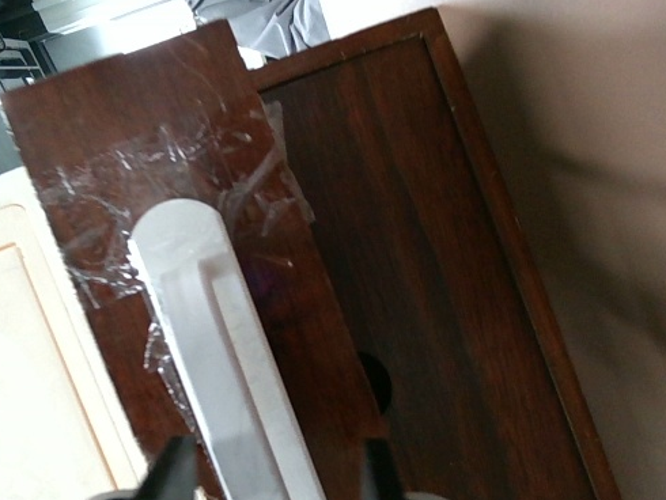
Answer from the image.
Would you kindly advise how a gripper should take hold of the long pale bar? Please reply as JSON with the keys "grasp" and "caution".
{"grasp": "Line the jaws up on either side of the bar and close gently across its narrow width", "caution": "Do not pull hard at first, as the bar may be fixed in place, and avoid snagging the clear plastic or tape nearby"}

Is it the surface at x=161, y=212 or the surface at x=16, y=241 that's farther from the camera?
the surface at x=16, y=241

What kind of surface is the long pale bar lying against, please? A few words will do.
A dark reddish-brown wooden panel

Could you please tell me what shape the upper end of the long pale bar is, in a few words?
Rounded, like a half circle

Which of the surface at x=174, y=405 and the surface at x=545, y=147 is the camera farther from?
the surface at x=545, y=147

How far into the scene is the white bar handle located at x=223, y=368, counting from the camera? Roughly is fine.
0.16 m

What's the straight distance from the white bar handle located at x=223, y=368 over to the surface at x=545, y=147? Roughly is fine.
0.18 m

